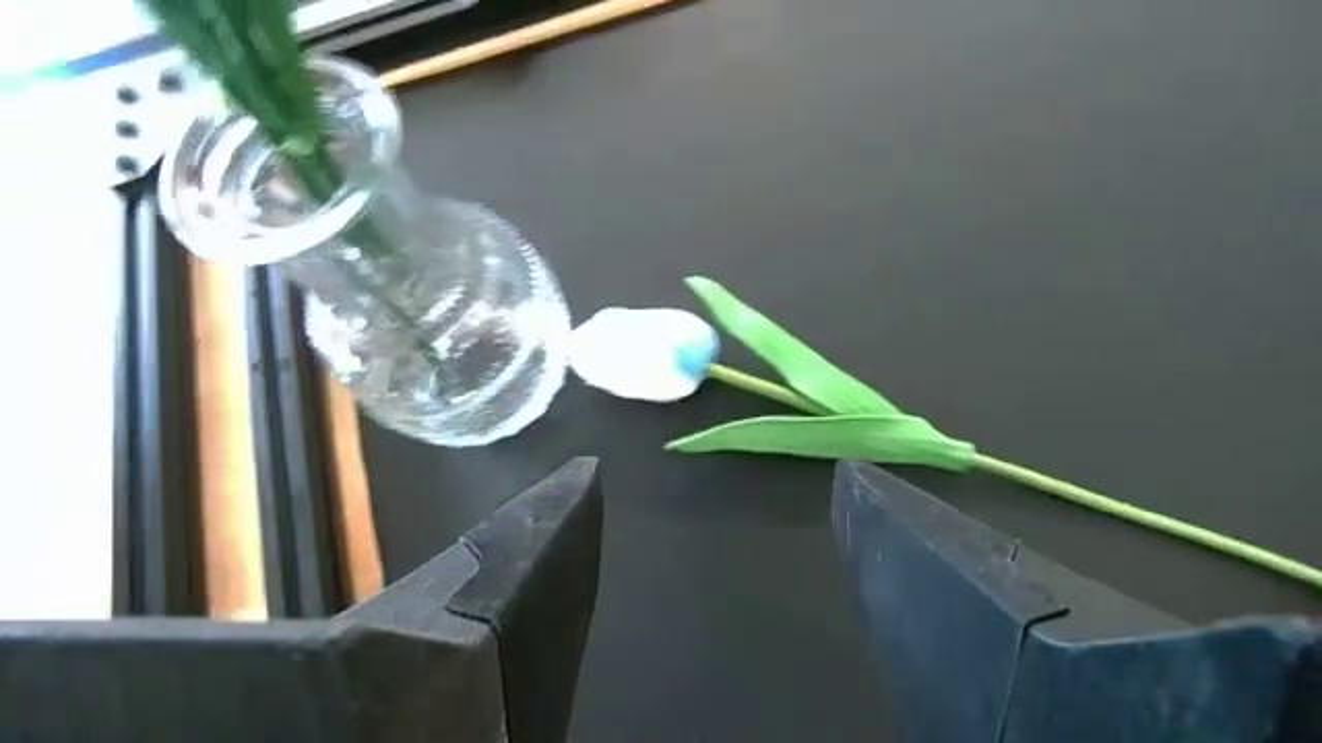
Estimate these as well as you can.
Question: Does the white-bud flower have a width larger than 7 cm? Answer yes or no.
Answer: No

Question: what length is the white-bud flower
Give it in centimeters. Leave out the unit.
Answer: 5.1

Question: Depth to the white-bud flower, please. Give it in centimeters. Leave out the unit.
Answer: 22.9

